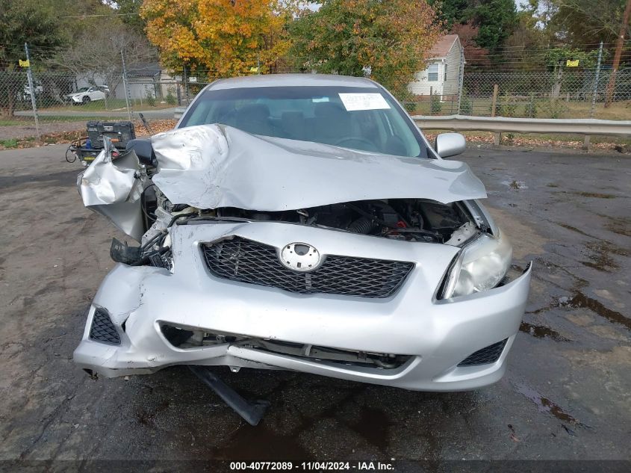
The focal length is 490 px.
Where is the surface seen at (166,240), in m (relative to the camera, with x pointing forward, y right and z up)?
(2.52, -0.76, -0.02)

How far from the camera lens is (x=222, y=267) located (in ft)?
7.27

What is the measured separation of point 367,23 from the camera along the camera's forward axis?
13961 mm

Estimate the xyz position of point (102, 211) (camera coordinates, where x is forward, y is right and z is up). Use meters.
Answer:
(2.93, -1.27, 0.15)

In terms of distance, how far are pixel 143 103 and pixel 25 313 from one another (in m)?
34.8

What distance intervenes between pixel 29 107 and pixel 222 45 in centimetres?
904

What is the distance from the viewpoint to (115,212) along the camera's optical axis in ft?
9.80

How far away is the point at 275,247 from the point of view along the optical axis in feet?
7.04

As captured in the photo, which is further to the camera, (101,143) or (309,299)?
(101,143)

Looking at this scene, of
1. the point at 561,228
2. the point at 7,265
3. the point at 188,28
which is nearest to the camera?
the point at 7,265

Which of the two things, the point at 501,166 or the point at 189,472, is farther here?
the point at 501,166

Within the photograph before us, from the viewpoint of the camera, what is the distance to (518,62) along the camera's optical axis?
30.6 metres

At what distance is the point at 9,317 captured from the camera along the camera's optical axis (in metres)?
3.53

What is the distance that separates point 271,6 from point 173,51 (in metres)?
4.21

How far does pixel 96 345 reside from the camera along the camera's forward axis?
224cm

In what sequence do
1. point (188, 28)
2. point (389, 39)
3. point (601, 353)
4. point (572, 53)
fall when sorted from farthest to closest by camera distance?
1. point (572, 53)
2. point (188, 28)
3. point (389, 39)
4. point (601, 353)

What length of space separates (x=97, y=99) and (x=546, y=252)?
108 ft

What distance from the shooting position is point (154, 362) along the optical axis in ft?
6.95

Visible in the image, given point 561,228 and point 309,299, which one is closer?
point 309,299

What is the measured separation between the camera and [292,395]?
2658mm

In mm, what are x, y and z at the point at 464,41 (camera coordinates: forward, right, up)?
(43750, 13273, 17322)

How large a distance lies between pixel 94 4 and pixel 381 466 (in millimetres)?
53182

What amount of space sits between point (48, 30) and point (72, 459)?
2649cm
